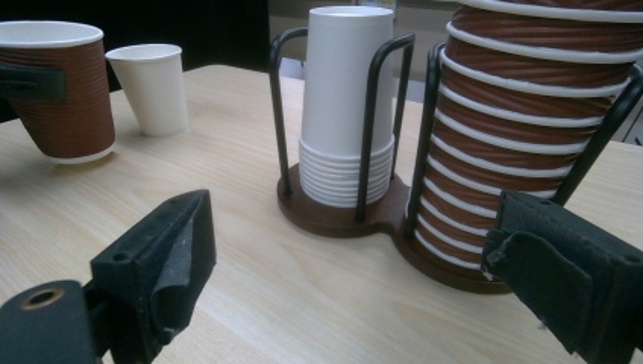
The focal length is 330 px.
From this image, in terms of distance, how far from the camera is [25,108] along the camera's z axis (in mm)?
277

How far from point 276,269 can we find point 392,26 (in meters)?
0.172

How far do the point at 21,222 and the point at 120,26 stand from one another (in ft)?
4.117

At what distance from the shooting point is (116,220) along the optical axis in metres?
0.260

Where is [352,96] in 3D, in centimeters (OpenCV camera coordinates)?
(2.0, -5.5, 21.0)

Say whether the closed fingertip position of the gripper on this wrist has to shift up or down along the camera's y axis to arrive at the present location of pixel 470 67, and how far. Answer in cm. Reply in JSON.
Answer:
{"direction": "up", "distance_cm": 6.1}

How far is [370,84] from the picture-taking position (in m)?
0.188

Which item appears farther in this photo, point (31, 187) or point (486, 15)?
point (31, 187)

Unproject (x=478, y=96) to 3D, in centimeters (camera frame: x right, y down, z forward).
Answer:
(7.4, -4.1, 15.5)

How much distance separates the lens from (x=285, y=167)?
0.253 metres

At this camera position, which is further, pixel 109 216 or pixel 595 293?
pixel 109 216

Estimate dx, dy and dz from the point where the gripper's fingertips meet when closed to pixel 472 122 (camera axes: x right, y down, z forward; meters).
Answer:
(0.066, -0.036, 0.050)

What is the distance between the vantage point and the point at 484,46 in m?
0.144

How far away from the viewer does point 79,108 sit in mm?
289

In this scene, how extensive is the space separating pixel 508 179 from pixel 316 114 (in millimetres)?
124

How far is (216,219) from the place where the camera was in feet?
0.863

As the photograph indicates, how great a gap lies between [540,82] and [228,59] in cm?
152.8

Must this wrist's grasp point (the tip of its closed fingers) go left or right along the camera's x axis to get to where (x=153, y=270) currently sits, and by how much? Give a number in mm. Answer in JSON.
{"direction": "left", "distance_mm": 42}

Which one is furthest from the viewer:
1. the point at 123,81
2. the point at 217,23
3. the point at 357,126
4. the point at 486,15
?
the point at 217,23

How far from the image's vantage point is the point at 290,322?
187 millimetres

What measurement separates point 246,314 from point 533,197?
0.531 ft

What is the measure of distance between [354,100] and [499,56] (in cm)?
8.9

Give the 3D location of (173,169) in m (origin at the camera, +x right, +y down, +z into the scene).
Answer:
(-0.146, -0.013, 0.326)

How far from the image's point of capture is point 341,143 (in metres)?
0.226

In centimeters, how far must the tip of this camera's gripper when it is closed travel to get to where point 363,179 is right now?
11.3

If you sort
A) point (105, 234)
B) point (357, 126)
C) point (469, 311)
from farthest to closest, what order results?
point (105, 234) → point (357, 126) → point (469, 311)
